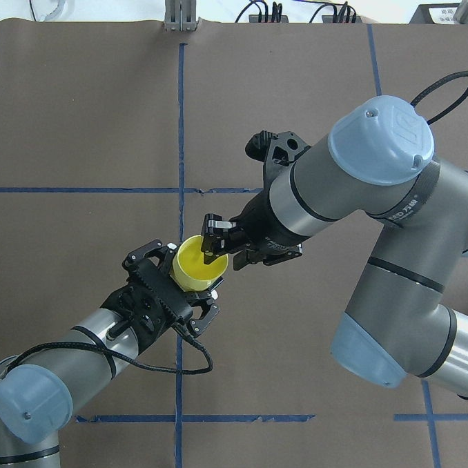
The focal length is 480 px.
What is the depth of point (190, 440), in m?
0.744
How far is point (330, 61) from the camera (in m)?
1.010
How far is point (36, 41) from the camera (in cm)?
101.9
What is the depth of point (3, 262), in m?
0.848
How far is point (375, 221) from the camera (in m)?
0.882
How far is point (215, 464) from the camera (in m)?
0.733
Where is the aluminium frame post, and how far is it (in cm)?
(180, 15), 99.2 cm
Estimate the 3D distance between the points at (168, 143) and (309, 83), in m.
0.320
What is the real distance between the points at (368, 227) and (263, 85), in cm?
35.7
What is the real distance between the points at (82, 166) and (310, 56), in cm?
52.8
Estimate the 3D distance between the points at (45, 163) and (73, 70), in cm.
21.7
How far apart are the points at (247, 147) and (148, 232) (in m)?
0.335
